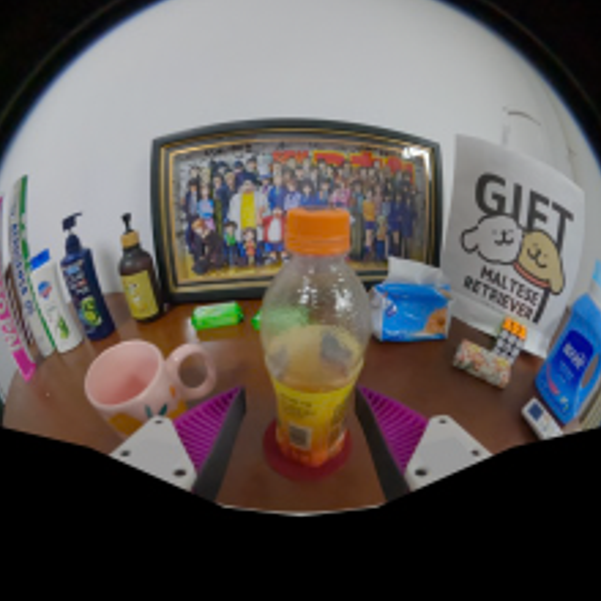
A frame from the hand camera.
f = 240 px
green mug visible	no
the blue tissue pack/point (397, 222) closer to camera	the blue tissue pack
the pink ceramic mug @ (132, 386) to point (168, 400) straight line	8.8 cm
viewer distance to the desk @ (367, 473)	17.7 cm
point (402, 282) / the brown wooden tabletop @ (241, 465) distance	31.8 cm
